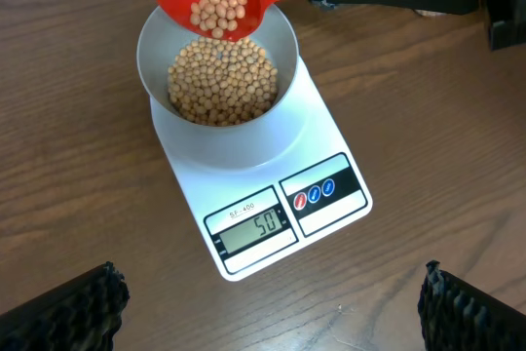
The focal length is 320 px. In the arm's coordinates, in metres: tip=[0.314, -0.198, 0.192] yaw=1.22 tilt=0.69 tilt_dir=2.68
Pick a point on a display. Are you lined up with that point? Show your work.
Display: pixel (260, 225)
Going straight down, the gripper lands at: (254, 263)
Error right in the picture ≈ 0.004 m
Error up in the picture ≈ 0.032 m
Picture right, in the arm's axes = (cos(yaw), sin(yaw)) = (cos(1.22), sin(1.22)) = (0.344, 0.939)
Picture up, in the arm's axes = (-sin(yaw), cos(yaw)) = (-0.939, 0.344)
Move = error right × picture right + error up × picture up = 0.004 × (0.344, 0.939) + 0.032 × (-0.939, 0.344) = (-0.029, 0.015) m
Target = tip + move = (0.314, -0.198) + (-0.029, 0.015) = (0.285, -0.183) m
Length of the move = √((-0.029)² + 0.015²) = 0.033 m
Lined up (within 0.02 m)? 0.033 ≥ 0.02, so no
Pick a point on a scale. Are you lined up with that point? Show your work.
Scale: pixel (276, 191)
Going straight down, the gripper lands at: (254, 263)
Error right in the picture ≈ 0.017 m
Error up in the picture ≈ 0.062 m
Picture right, in the arm's axes = (cos(yaw), sin(yaw)) = (cos(1.22), sin(1.22)) = (0.344, 0.939)
Picture up, in the arm's axes = (-sin(yaw), cos(yaw)) = (-0.939, 0.344)
Move = error right × picture right + error up × picture up = 0.017 × (0.344, 0.939) + 0.062 × (-0.939, 0.344) = (-0.052, 0.037) m
Target = tip + move = (0.314, -0.198) + (-0.052, 0.037) = (0.262, -0.161) m
Length of the move = √((-0.052)² + 0.037²) = 0.064 m
Lined up (within 0.02 m)? 0.064 ≥ 0.02, so no
